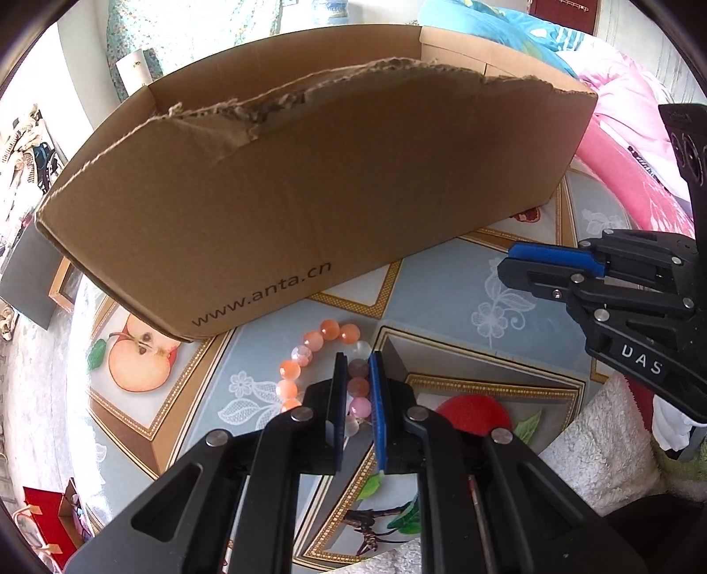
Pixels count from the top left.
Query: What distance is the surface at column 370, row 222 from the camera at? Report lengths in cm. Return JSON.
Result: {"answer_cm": 11.1}
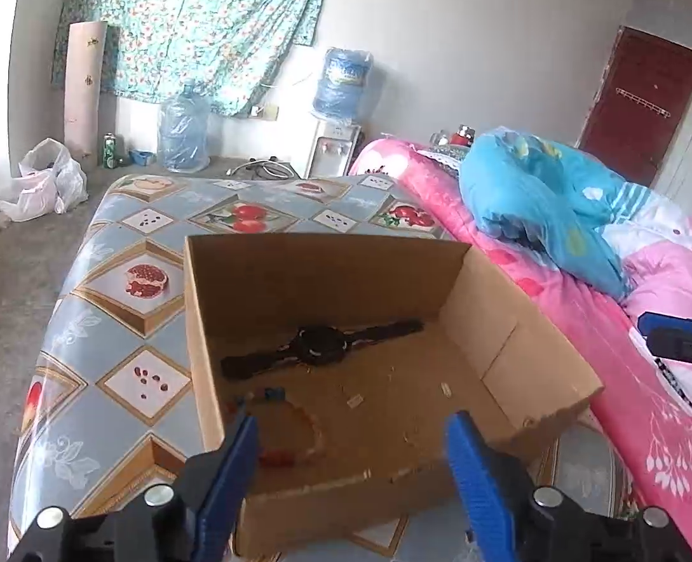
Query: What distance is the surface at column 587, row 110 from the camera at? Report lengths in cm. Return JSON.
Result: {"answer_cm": 248.1}
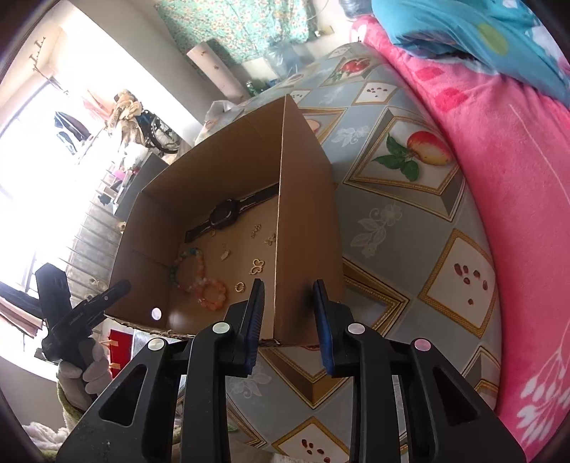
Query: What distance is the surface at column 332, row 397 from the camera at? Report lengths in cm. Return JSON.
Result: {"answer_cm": 14.3}
